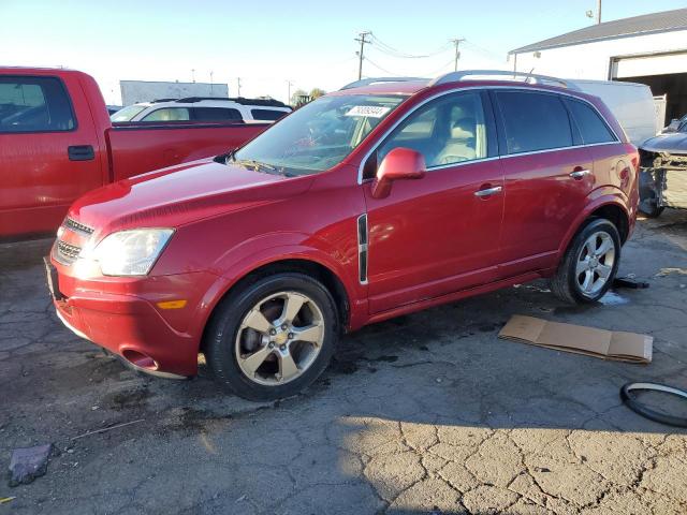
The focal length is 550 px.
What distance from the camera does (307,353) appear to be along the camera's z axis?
127 inches

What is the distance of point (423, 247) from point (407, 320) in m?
1.04

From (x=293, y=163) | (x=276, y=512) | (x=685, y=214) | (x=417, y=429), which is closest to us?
(x=276, y=512)

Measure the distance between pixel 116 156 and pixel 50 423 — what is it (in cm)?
315

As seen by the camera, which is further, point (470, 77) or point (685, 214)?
point (685, 214)

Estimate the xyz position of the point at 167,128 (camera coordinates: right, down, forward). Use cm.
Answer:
(-185, -136, 578)

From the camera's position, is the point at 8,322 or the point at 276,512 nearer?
the point at 276,512

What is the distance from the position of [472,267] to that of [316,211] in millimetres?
1357

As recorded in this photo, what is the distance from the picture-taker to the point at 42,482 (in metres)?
2.48

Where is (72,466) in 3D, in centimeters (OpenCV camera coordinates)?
(-128, 99, 259)

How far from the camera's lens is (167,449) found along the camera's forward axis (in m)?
2.73

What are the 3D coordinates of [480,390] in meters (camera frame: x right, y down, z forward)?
(0.83, 0.80, 3.31)

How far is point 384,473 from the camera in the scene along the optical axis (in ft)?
8.39

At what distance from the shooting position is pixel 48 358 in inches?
145

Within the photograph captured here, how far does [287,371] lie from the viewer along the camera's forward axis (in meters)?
3.15

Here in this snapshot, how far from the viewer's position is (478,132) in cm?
383

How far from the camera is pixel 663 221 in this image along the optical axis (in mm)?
8406

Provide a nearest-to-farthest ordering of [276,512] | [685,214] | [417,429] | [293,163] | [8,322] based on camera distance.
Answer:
[276,512] → [417,429] → [293,163] → [8,322] → [685,214]

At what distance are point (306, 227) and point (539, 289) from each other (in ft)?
9.86

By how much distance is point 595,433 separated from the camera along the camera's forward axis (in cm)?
288

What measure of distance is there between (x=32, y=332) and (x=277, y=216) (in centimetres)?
242

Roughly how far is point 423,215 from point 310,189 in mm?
774

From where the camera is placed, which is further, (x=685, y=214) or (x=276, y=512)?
(x=685, y=214)
